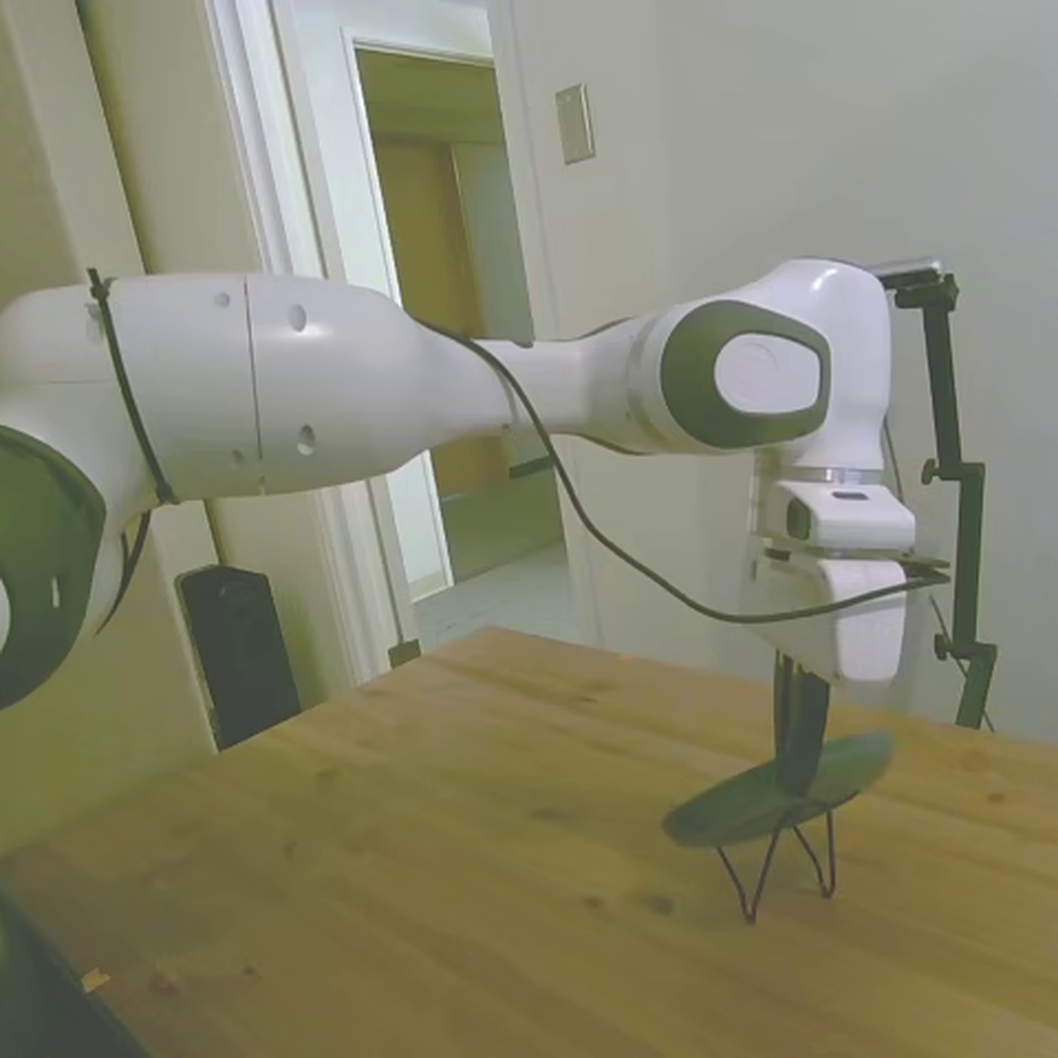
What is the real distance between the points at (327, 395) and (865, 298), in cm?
32.5
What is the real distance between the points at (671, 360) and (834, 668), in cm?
19.7
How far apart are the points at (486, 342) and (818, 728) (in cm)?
33.3
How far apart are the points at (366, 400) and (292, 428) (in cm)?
3.6
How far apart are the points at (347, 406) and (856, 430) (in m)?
0.306
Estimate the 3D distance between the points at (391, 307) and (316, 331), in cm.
4.9
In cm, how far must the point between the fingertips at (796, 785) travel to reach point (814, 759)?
2.7
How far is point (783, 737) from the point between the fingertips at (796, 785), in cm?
3.6
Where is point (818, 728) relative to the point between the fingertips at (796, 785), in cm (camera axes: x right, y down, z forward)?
1.1, -4.4, -1.9
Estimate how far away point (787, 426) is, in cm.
50.9
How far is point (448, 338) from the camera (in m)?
0.531
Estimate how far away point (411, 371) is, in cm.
43.4
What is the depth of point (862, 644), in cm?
48.9
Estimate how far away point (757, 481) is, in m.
0.567
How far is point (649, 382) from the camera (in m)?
0.507
